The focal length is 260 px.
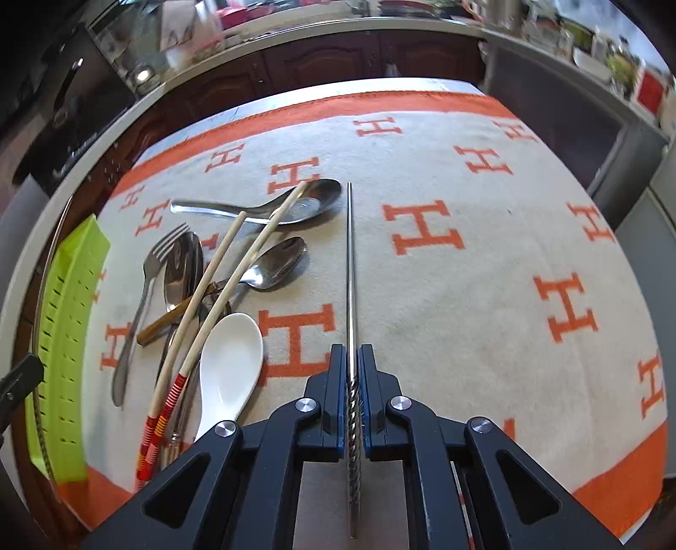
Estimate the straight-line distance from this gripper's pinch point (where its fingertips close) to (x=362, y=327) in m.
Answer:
0.019

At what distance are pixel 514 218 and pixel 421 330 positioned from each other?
11.6cm

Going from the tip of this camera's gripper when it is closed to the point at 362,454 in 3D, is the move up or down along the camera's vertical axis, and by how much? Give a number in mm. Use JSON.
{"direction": "down", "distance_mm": 41}

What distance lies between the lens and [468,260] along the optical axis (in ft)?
0.487

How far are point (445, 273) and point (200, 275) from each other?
157 millimetres

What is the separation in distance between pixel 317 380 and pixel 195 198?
0.229 meters

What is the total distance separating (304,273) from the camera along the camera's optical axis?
15.8 centimetres

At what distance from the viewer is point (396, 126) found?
231mm

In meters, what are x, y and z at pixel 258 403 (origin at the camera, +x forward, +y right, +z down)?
(0.123, -0.049, 0.061)

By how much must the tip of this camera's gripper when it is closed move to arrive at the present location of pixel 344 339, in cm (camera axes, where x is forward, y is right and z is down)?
(0.6, -0.4, -1.1)

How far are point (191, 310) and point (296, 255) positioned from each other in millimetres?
74

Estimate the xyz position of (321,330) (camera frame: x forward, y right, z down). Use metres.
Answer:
(0.139, -0.015, 0.022)

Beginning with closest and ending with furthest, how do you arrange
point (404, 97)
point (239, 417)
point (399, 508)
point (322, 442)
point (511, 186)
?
point (322, 442), point (399, 508), point (239, 417), point (511, 186), point (404, 97)

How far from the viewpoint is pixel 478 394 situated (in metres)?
0.113

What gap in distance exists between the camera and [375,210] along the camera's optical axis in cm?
17.5

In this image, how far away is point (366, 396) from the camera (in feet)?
0.279

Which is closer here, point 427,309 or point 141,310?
point 427,309

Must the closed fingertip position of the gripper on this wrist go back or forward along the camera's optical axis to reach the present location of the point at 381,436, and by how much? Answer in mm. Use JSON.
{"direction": "back", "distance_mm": 61}

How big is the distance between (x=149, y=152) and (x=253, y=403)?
539 mm

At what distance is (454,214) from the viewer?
0.166m

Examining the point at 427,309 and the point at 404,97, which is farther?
the point at 404,97

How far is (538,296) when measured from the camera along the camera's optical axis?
131 mm

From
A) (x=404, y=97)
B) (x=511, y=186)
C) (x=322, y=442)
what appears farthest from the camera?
(x=404, y=97)

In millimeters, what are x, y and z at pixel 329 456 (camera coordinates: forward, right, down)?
(65, -6, 49)

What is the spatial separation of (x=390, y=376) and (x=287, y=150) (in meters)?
0.234

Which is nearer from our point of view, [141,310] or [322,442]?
[322,442]

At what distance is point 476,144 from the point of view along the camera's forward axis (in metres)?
0.208
